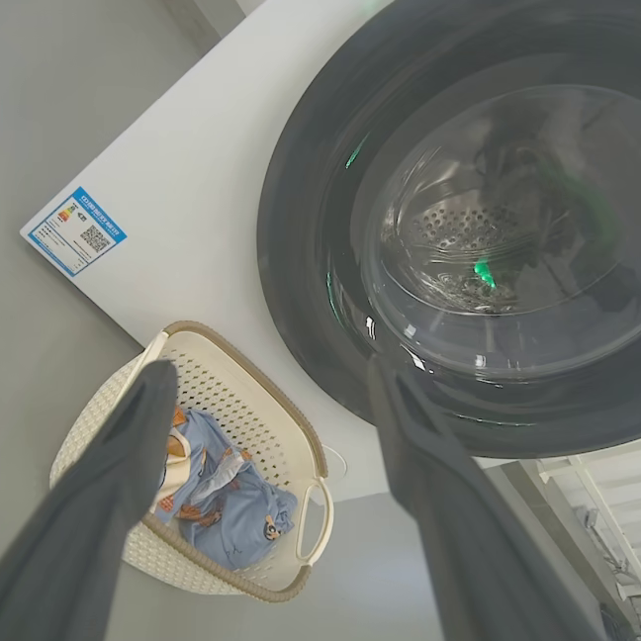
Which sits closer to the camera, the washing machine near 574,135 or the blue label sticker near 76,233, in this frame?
The washing machine.
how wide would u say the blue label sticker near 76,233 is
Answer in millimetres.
64 mm.
